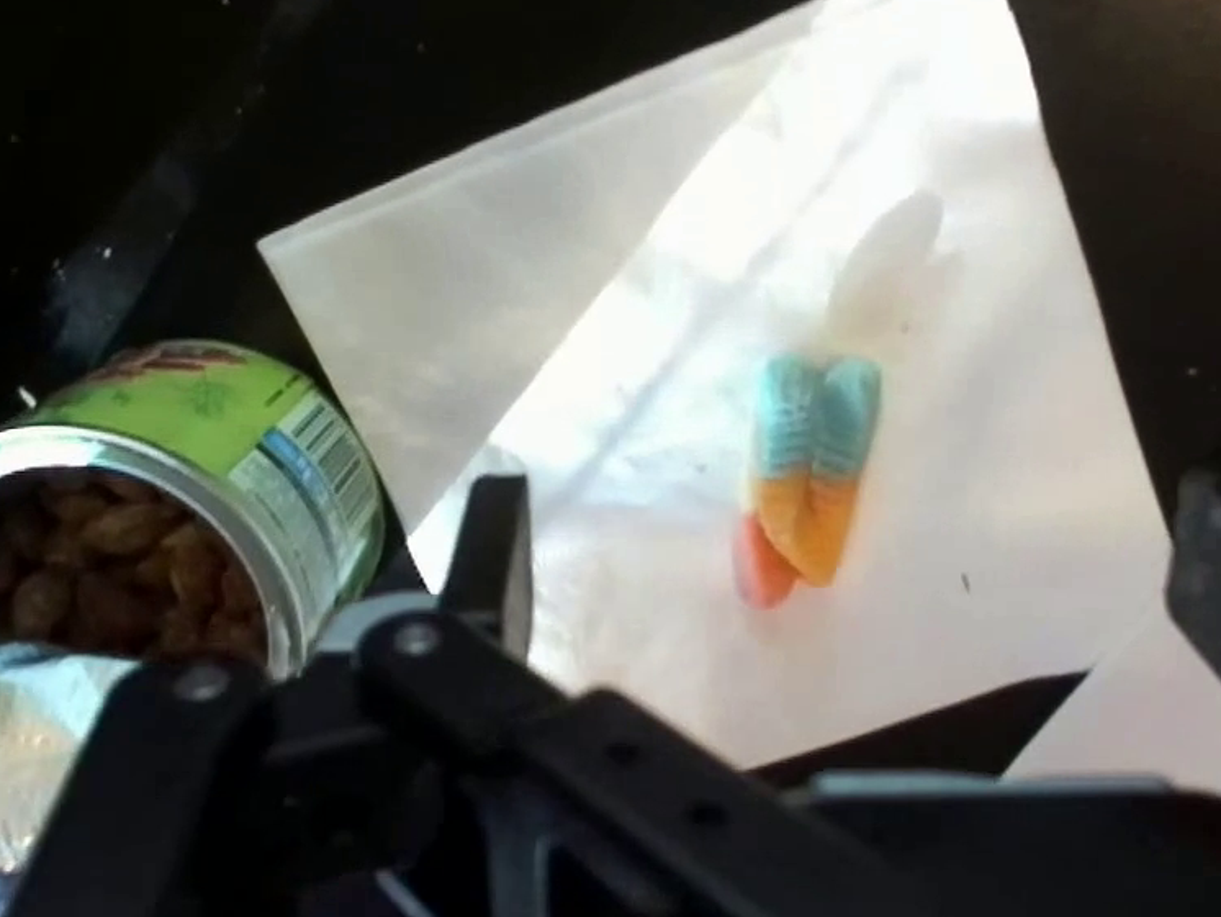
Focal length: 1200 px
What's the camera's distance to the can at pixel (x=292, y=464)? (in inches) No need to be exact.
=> 10 inches.
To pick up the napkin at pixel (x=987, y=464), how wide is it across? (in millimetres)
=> 171 millimetres.
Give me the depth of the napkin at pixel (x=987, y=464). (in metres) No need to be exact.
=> 0.28 metres.
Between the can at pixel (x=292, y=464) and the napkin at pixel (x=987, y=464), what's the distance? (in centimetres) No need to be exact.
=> 16 centimetres.
